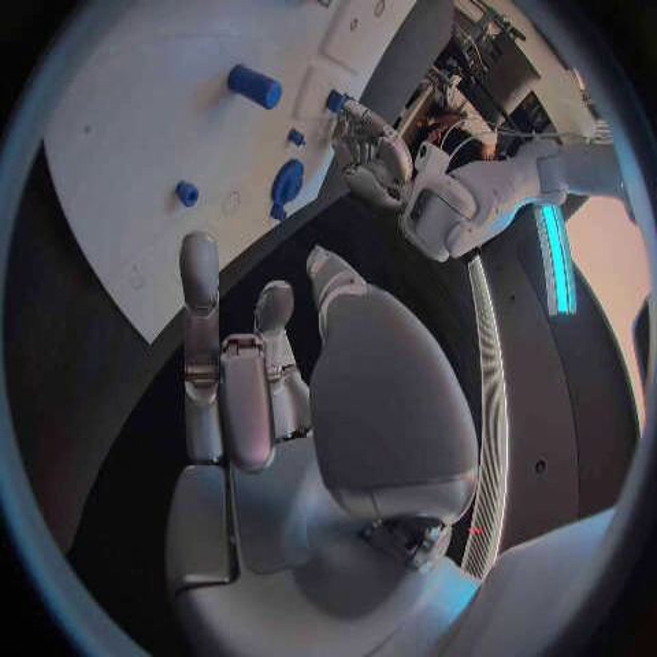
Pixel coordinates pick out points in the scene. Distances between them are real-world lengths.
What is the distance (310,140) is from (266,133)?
0.321 ft

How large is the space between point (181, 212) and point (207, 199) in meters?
0.030

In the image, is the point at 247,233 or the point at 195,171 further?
the point at 247,233

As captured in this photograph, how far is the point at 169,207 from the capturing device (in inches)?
3.73

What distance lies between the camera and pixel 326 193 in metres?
0.447

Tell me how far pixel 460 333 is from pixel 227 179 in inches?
71.45

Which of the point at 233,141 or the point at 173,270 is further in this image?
the point at 173,270

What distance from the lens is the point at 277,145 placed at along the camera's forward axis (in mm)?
169

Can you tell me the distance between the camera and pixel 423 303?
129.0cm

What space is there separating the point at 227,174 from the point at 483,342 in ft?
6.678

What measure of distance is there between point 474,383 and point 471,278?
1.427 metres

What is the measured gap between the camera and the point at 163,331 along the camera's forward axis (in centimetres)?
18.7

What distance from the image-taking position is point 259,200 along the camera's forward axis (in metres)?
0.215

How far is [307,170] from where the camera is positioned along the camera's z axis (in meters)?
0.268

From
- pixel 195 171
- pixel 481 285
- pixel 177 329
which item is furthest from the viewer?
pixel 481 285

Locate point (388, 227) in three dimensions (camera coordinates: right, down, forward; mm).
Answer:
(572, -713, 1481)

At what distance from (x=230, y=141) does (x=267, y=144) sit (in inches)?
2.18

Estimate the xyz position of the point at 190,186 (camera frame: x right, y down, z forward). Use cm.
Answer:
(-9.0, -7.8, 9.2)

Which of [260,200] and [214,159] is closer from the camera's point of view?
[214,159]

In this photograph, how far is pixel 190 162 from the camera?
92 millimetres

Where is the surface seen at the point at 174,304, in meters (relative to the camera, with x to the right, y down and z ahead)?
(-0.174, -0.023, 0.173)

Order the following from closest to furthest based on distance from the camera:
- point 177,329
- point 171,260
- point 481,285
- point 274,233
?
point 171,260, point 177,329, point 274,233, point 481,285

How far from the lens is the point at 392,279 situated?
4.018 ft
